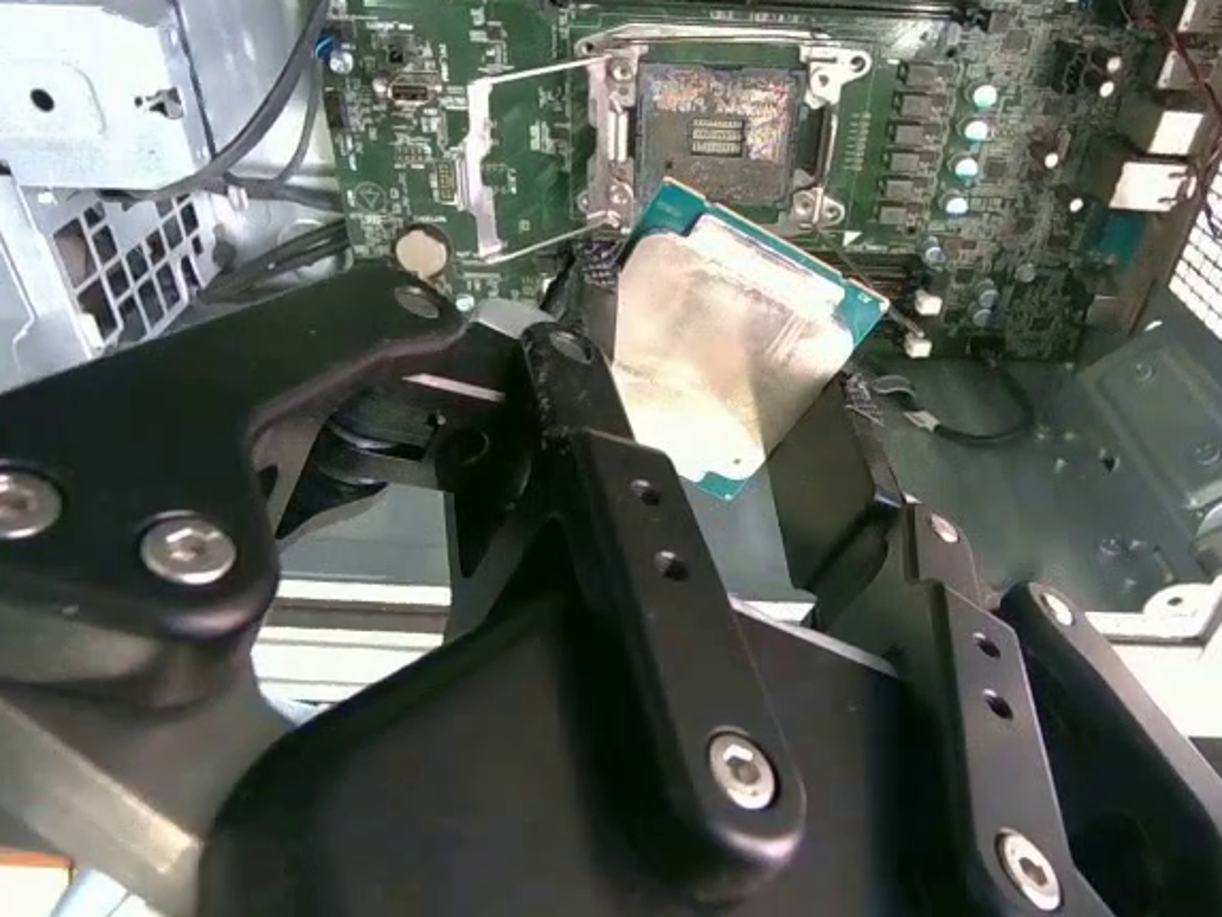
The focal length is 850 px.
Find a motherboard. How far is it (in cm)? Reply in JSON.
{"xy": [941, 88], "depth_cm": 29.8}
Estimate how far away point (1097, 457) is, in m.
0.292
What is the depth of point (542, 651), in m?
0.072
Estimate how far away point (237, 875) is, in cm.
5.0
